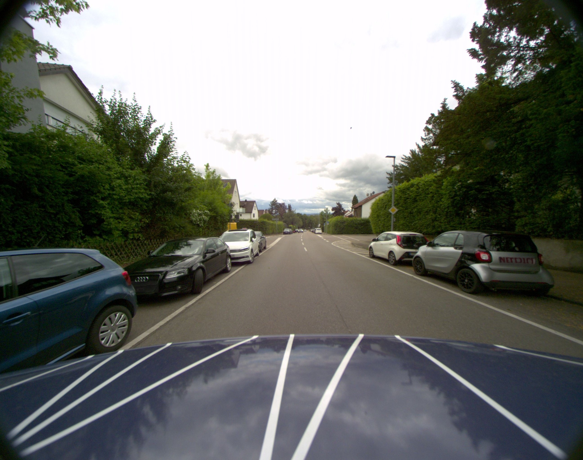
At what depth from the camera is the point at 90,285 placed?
2644 mm

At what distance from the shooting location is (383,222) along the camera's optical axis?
19202mm

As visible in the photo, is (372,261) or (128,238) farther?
(372,261)

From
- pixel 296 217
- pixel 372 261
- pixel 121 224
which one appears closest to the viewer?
pixel 121 224

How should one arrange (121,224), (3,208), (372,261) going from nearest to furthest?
1. (3,208)
2. (121,224)
3. (372,261)

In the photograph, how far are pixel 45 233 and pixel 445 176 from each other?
12222mm

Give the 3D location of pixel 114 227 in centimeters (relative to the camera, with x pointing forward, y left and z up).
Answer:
(703, 613, 16)

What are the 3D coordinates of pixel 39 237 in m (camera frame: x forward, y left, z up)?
(4.92, 6.09, -0.12)

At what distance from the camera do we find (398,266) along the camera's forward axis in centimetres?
872

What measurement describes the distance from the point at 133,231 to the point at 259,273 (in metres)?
5.08

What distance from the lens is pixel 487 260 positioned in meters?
4.67

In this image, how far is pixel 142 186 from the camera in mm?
7453

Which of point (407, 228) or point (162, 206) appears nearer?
point (162, 206)

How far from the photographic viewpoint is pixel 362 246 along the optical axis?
19.2 m

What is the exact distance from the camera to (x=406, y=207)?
1482 centimetres

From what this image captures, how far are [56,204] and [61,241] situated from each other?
1.15 metres

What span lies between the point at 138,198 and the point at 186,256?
293cm

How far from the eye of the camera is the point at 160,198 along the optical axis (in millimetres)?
8582

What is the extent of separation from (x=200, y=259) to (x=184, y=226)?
19.2ft

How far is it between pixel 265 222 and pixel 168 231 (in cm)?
2915

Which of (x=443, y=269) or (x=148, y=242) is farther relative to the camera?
(x=148, y=242)

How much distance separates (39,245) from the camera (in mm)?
4935

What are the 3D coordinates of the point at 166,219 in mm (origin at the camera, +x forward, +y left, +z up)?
(9426, 5796, 591)
